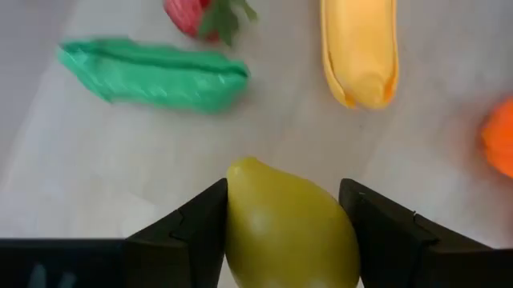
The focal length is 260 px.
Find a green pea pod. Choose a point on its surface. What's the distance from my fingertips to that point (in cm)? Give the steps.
Where the fingertips would meet: at (283, 192), depth ≈ 11.0 cm
Green pea pod: at (154, 74), depth ≈ 11.4 cm
Forward = object depth - fingertip depth = 11.4 - 11.0 = 0.4 cm
Right of the fingertips ≈ -5.6 cm
Down from the fingertips ≈ -5.1 cm
Distance = √(forward² + right² + down²) = √(0.4² + (-5.6)² + (-5.1)²) = 7.6 cm
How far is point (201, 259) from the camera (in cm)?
7.2
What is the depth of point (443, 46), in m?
0.135
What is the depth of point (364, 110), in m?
0.138
